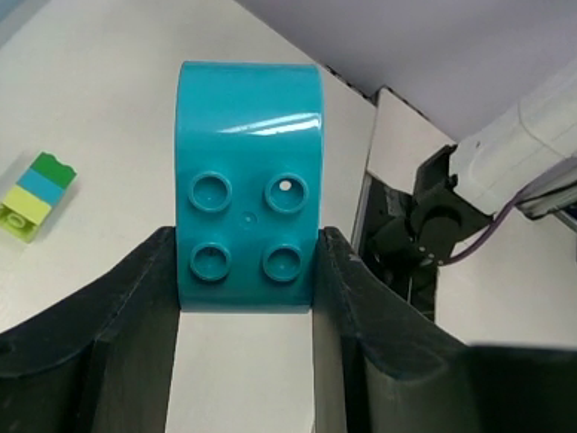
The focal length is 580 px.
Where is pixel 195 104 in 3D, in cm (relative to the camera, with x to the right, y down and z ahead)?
(-1.9, -2.3, 11.7)

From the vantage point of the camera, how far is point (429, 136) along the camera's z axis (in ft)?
2.814

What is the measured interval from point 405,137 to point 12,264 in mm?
559

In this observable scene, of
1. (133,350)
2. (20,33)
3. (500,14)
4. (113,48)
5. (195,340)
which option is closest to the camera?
(133,350)

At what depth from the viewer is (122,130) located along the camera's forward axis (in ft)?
1.759

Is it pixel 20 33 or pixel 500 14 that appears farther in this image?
pixel 500 14

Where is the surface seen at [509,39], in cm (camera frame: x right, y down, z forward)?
(29.0, -23.3, 76.1)

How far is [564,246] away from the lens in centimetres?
94.3

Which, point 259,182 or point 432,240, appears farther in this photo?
point 432,240

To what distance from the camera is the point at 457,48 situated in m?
0.785

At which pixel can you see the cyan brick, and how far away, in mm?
(249, 189), 121 mm

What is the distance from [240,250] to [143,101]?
0.479m

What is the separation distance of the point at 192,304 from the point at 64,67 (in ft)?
1.543

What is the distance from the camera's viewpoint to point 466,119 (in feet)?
2.834

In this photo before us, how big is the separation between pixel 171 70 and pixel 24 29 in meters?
0.153

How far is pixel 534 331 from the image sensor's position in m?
0.774

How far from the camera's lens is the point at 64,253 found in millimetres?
446

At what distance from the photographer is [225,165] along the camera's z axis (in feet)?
0.389
